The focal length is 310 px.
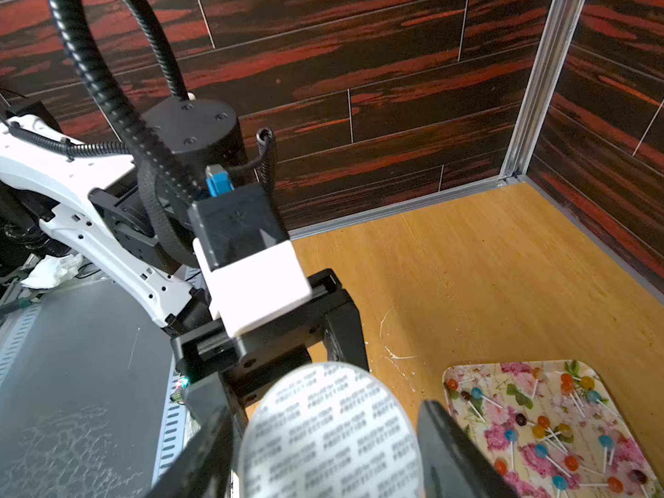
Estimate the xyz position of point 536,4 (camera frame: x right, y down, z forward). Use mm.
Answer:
(383, -430, 594)

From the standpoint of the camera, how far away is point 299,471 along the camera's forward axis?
0.09 meters

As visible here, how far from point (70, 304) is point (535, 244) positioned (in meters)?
1.02

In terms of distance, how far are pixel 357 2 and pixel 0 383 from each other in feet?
3.07

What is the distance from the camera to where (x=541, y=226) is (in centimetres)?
67.8

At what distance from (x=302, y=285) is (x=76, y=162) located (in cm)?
30.0

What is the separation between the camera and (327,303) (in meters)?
0.18

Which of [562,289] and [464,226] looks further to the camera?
[464,226]

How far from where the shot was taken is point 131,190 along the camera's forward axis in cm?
27.1

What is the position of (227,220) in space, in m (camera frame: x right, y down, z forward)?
(-0.040, -0.010, 0.116)

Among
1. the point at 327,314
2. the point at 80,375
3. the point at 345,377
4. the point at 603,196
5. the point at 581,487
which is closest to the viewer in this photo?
the point at 345,377

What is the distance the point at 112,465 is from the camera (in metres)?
0.46

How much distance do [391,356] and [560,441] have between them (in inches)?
9.22

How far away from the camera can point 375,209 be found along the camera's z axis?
82.7 cm

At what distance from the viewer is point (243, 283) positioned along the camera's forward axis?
0.362 feet

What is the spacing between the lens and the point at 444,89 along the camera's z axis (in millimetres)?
662

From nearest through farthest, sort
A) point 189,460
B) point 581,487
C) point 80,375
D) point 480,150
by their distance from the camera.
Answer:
1. point 189,460
2. point 581,487
3. point 80,375
4. point 480,150

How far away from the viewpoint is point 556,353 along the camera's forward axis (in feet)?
1.64

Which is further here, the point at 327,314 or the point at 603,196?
the point at 603,196

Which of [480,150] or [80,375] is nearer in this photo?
[80,375]

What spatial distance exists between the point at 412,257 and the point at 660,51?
0.47 meters

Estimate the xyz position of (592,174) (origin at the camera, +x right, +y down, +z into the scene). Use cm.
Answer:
(51.4, -13.9, 63.4)

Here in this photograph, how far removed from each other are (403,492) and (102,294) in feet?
2.67
